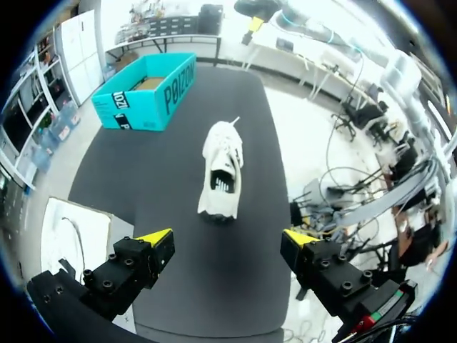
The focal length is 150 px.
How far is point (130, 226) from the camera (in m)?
0.282
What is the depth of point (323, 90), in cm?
267.1
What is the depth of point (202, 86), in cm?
62.4
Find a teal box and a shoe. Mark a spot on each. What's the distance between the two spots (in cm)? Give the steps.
Teal box: at (123, 106), depth ≈ 34.4 cm
Shoe: at (223, 146), depth ≈ 35.3 cm
Gap in the image plane ≈ 34.5 cm
Depth gap = 35.3 - 34.4 = 0.9 cm
Distance = √(gap in the image plane² + depth gap²) = √(34.5² + 0.9²) = 34.5 cm
